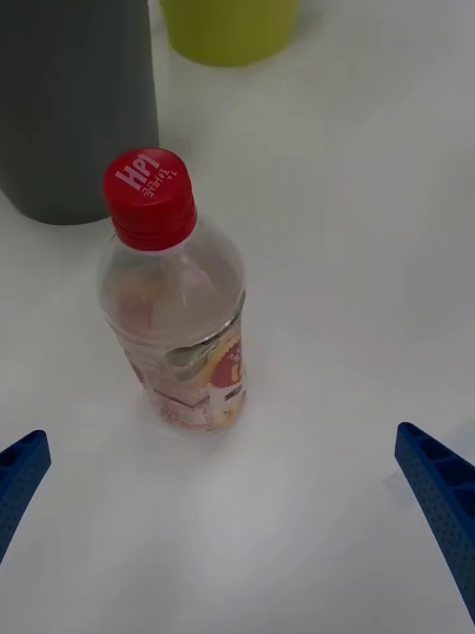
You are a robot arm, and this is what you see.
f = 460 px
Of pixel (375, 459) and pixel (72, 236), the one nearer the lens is pixel (375, 459).
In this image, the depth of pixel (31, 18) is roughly 251 mm.
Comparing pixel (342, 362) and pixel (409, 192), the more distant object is pixel (409, 192).
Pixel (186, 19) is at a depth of 486 mm.
